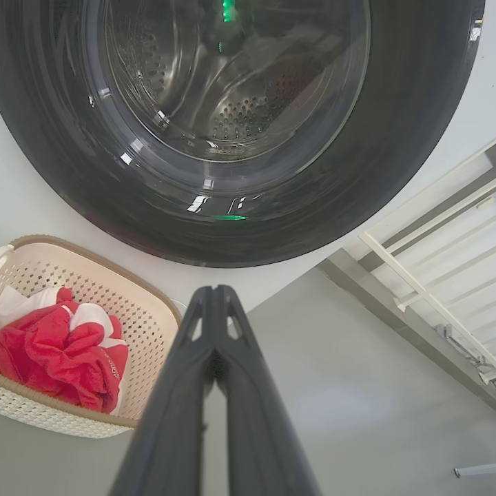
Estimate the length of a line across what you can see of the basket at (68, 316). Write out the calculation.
Physical span ≈ 23.4 cm
Endpoints: (24, 422), (95, 255)
Apparent span = √((95 - 24)² + (422 - 255)²) = 181 px
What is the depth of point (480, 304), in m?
1.70
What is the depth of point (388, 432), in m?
1.02
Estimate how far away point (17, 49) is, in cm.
31.4
